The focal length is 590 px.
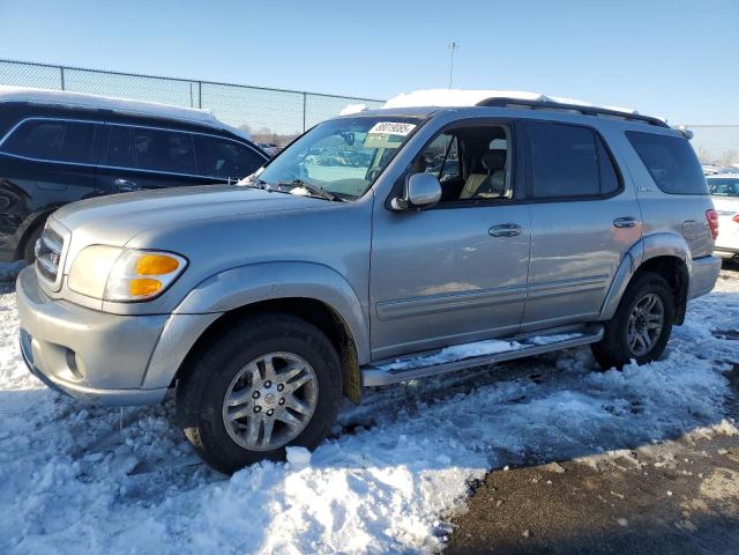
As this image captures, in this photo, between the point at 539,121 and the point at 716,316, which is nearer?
the point at 539,121

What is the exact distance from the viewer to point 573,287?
13.8ft

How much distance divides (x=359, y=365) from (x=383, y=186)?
1.02 meters

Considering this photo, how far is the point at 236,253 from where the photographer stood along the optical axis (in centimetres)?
280

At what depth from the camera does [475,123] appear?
3809mm

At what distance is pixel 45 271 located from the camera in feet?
10.2

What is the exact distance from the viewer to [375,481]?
3.02m

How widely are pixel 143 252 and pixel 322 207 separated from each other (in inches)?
37.5

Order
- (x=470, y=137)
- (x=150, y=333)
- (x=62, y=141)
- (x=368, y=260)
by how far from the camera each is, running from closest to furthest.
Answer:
1. (x=150, y=333)
2. (x=368, y=260)
3. (x=470, y=137)
4. (x=62, y=141)

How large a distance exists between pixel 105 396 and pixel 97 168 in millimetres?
4189

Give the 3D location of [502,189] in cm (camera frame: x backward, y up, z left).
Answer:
(-393, 59, -89)

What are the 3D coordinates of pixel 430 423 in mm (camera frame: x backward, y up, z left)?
(-3721, -921, -382)

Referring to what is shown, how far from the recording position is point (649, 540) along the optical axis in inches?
110

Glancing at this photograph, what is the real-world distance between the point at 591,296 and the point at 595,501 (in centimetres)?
172

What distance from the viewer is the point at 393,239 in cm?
327

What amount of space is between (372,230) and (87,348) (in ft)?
4.97

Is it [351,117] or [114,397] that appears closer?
[114,397]

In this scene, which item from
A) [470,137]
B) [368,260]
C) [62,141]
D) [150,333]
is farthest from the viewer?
[62,141]

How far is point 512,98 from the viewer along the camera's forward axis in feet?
13.3

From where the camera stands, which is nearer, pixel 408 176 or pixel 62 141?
pixel 408 176

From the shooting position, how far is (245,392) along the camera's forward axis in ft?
9.75

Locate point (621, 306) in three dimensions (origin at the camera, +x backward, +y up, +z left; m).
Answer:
(-4.67, -0.23, -2.00)

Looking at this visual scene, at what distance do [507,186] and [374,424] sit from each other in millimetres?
1775
